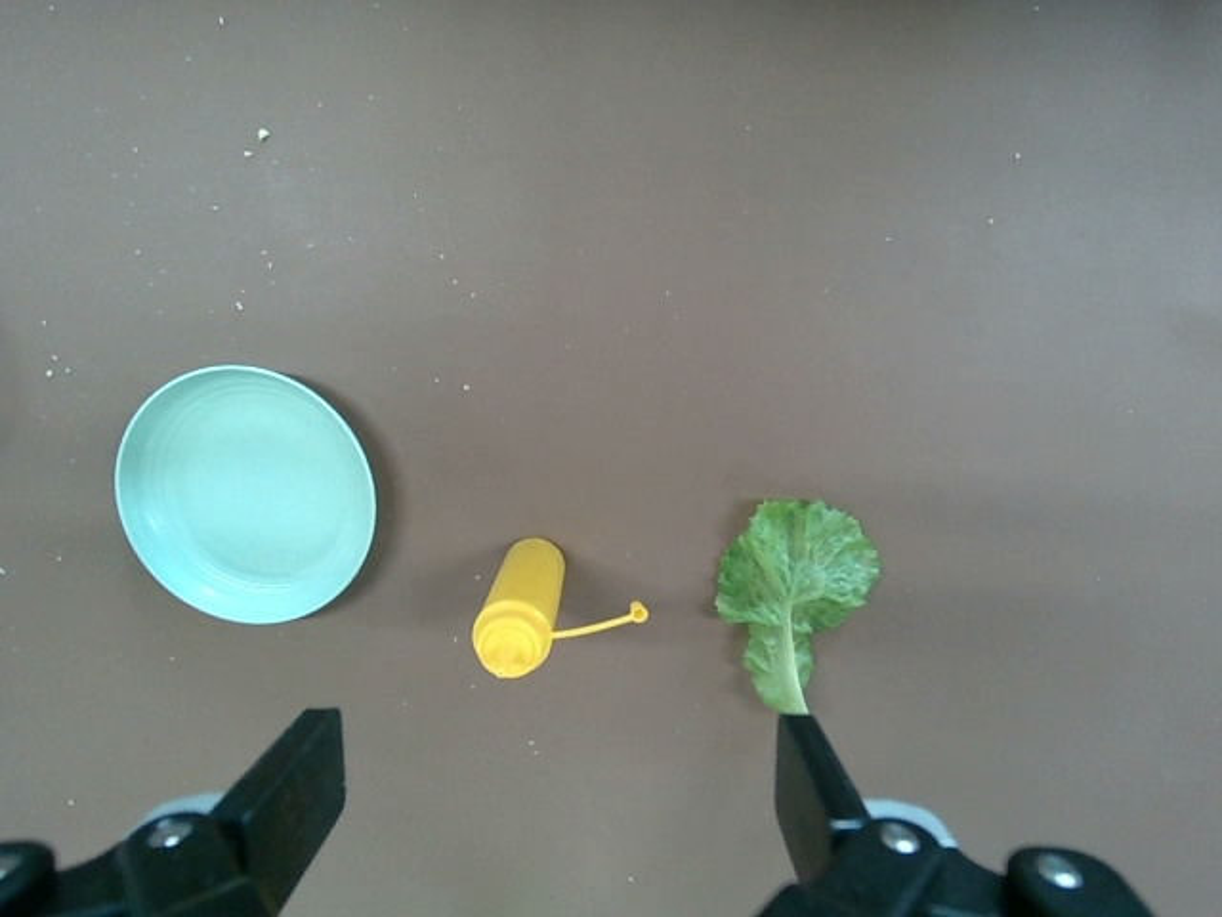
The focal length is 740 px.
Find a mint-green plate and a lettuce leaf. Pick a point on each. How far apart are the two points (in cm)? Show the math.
Mint-green plate: pixel (243, 482), depth ≈ 56.8 cm
Lettuce leaf: pixel (795, 574), depth ≈ 55.7 cm
Offset across the image ≈ 42.8 cm
Depth offset = 56.8 - 55.7 = 1.1 cm
Distance = √(offset across the image² + depth offset²) = √(42.8² + 1.1²) = 42.8 cm
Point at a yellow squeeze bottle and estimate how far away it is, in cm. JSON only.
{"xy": [516, 631], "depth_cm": 42.5}
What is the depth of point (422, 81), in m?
0.51
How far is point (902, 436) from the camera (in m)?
0.55
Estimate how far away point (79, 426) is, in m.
0.57
